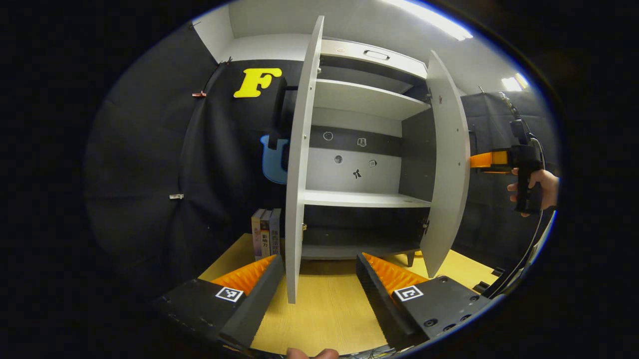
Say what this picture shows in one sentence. A fisheye view shows an open white and grey cabinet on a wooden surface, with black and orange gripper fingers in front of it.
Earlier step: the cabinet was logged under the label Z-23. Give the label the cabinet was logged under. Z-23
Looking at this photo, is the spot at pixel x=355, y=192 farther from the camera than the spot at pixel x=421, y=202? Yes.
The cabinet at x=367, y=99 to the spot at pixel x=355, y=192, how far? I need it in cm. About 48 centimetres, straight-line.
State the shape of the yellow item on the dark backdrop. It is shaped like a capital letter F.
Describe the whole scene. A white and grey cabinet with its doors open stands on a light wooden surface in front of a black backdrop. A yellow letter, a blue curved shape and a few upright books are to its left, while a hand holds a black and orange device on the right. Two black gripper fingers with orange inner parts reach in from the bottom.
